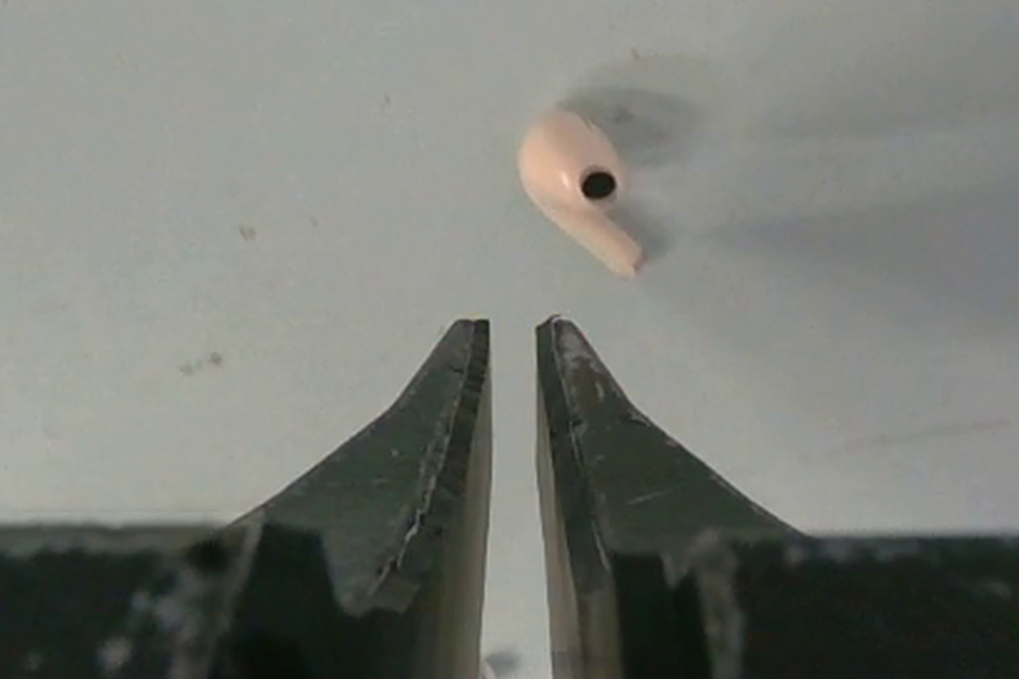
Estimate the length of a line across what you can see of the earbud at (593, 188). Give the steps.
Actual size ~ 1.5 cm
Edges: (559, 227), (621, 158)
Size in pixels = sqrt((621 - 559)**2 + (227 - 158)**2) = 93 px
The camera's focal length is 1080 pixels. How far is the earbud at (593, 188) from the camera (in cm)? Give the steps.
Depth = focal length * actual size / size in pixels = 1080 * 1.5 / 93 = 17.4 cm
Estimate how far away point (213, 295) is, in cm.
18.2
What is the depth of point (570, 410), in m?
0.105
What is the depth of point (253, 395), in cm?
18.9
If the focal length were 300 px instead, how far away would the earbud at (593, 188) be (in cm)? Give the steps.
Depth = focal length * actual size / size in pixels = 300 * 1.5 / 93 = 4.8 cm
